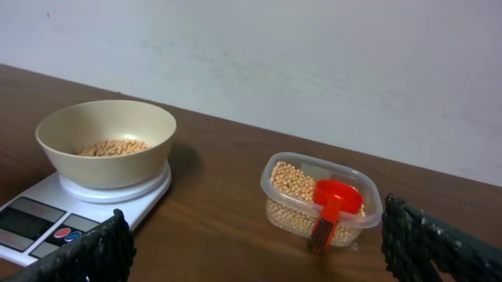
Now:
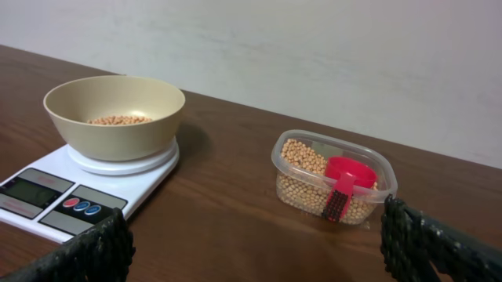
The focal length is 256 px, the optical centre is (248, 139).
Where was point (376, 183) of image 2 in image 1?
[363, 205]
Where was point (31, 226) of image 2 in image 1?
[22, 259]
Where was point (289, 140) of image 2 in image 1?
[279, 163]
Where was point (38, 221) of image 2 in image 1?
[29, 253]
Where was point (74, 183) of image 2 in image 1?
[65, 212]
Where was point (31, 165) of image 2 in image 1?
[23, 194]
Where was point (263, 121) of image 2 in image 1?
[255, 138]
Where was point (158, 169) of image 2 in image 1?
[150, 194]
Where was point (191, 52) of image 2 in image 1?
[184, 71]
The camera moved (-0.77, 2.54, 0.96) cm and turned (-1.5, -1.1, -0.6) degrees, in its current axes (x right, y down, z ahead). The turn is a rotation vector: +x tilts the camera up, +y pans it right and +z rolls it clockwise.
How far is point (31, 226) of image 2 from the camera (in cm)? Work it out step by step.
In image 1: (22, 259)
Lens distortion: small
Without the rotation = (22, 259) rotated by (1.5, 1.1, 0.6) degrees = (32, 247)
Disparity in y = 247 − 226 = 21 px
Pixels from centre = 247 − 139 = 108 px
Depth = (focal length × move down − pixels from centre × move ahead) / disparity = (256 × 2.54 − 108 × 0.96) / 21 = (650.24 − 103.68) / 21 = 546.56 / 21 = 26.0 cm
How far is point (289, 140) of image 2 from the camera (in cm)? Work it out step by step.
In image 1: (279, 163)
Lens distortion: small
Without the rotation = (279, 163) rotated by (1.5, 1.1, 0.6) degrees = (284, 157)
Disparity in y = 157 − 140 = 17 px
Pixels from centre = 157 − 139 = 18 px
Depth = (focal length × move down − pixels from centre × move ahead) / disparity = (256 × 2.54 − 18 × 0.96) / 17 = (650.24 − 17.28) / 17 = 632.96 / 17 = 37.2 cm
